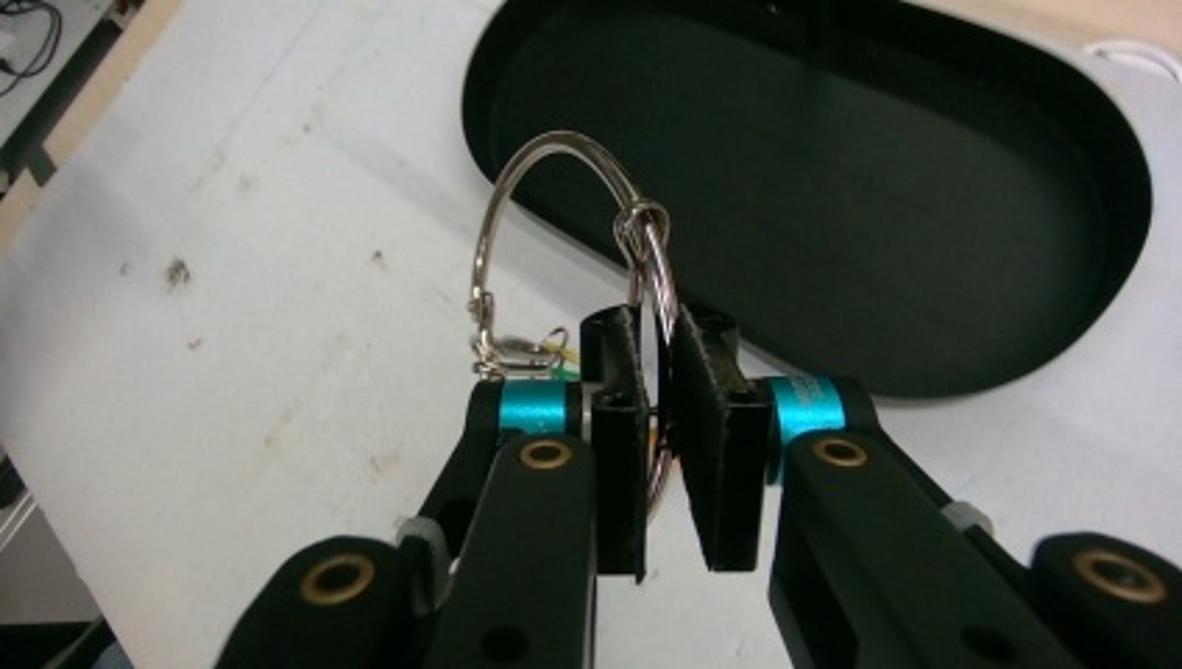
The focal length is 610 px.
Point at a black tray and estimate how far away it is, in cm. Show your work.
Position in the image: (893, 168)
Edges: (475, 59), (1123, 275)
Size in pixels = sqrt((1123 - 475)^2 + (275 - 59)^2) = 683 px
True size: about 29.9 cm
Depth = focal length * true size / size in pixels = 610 * 29.9 / 683 = 26.7 cm
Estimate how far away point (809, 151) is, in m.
0.276
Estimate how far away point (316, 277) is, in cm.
35.4
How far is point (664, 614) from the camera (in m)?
0.249
